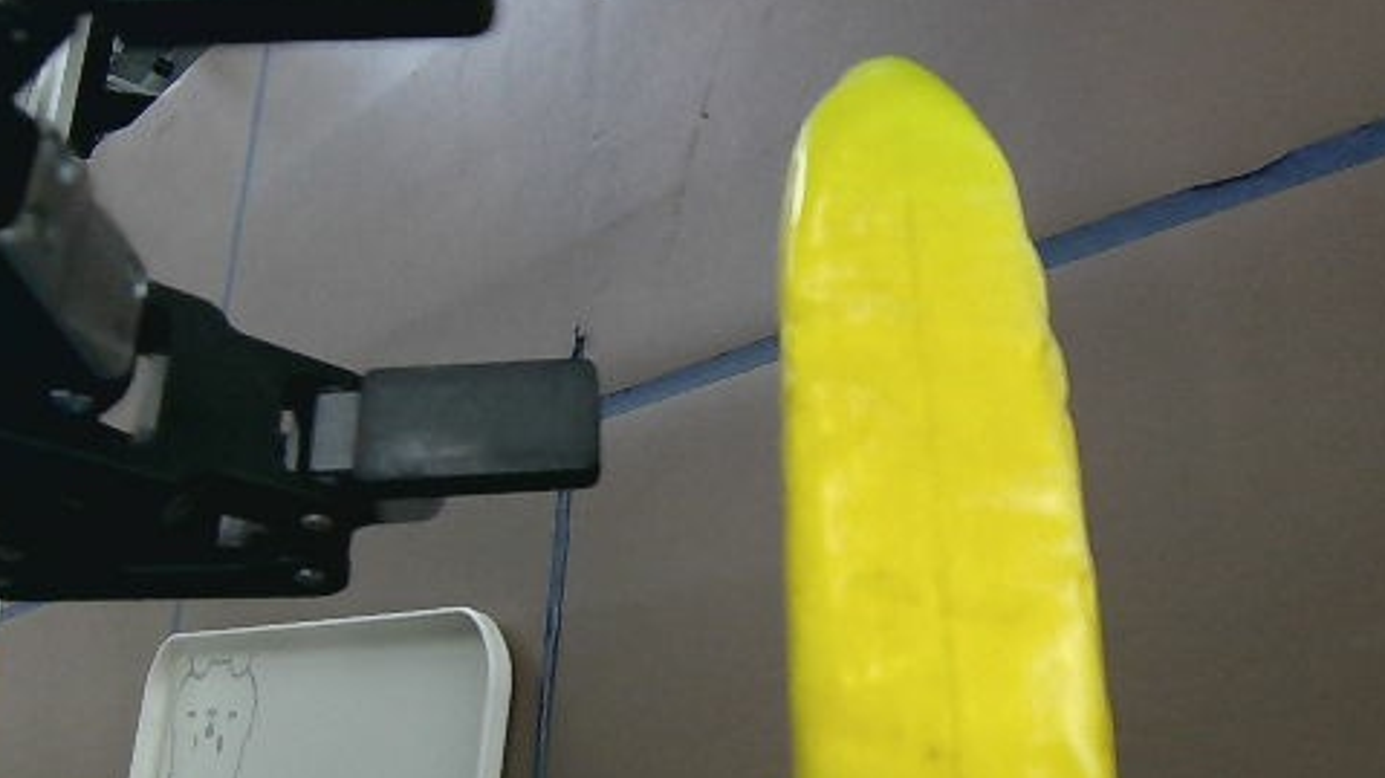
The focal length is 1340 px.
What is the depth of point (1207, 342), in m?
0.347
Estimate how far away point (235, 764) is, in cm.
70.1
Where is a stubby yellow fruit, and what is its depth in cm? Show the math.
Pixel: (946, 666)
Endpoints: (790, 635), (1093, 617)
Span in the image = √((1093 - 790)² + (635 - 617)²) = 304 px
Actual span ≈ 2.7 cm
Distance = focal length × actual span / span in the image = 1340 × 2.7 / 304 = 11.9 cm
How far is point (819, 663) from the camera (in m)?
0.119
